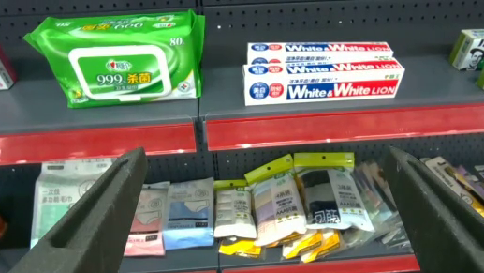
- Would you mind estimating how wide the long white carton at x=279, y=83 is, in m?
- Approx. 0.044 m
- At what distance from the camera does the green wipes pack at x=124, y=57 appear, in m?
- Approx. 0.365 m
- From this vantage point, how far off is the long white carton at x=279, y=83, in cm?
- Approx. 38.5 cm
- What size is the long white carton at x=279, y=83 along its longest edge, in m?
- Approx. 0.199 m
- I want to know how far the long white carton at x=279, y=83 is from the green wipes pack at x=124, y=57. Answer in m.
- Approx. 0.187 m
